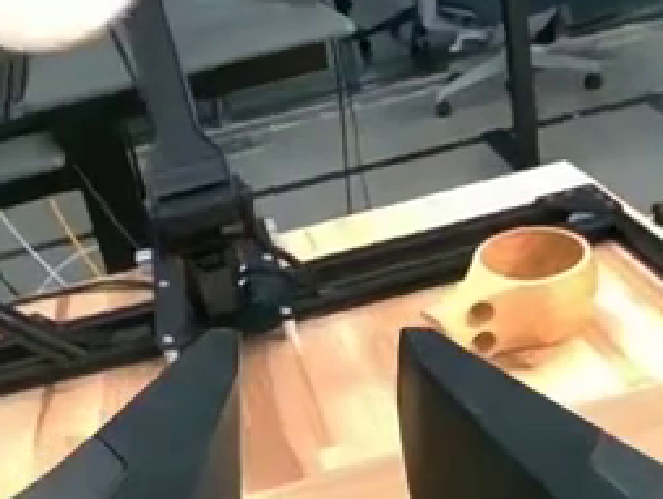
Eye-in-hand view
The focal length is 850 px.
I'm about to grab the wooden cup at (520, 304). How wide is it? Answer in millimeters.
128 mm
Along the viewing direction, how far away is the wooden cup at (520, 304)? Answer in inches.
25 in
